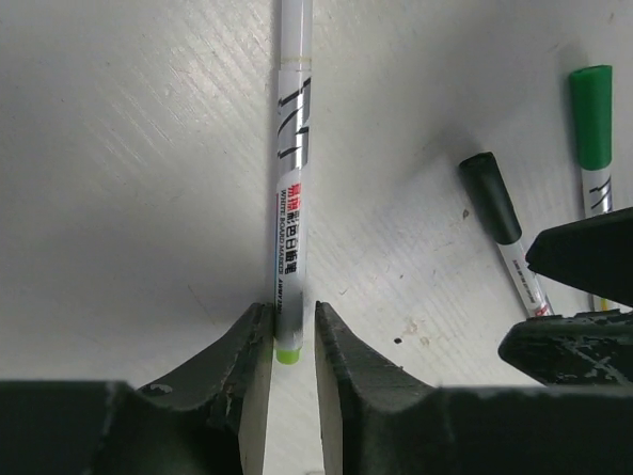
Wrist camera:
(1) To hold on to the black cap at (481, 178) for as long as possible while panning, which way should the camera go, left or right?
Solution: right
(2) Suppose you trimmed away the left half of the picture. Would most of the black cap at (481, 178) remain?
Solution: yes
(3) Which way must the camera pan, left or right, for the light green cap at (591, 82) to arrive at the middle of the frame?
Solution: right
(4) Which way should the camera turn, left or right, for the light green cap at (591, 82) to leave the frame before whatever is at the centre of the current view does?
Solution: left
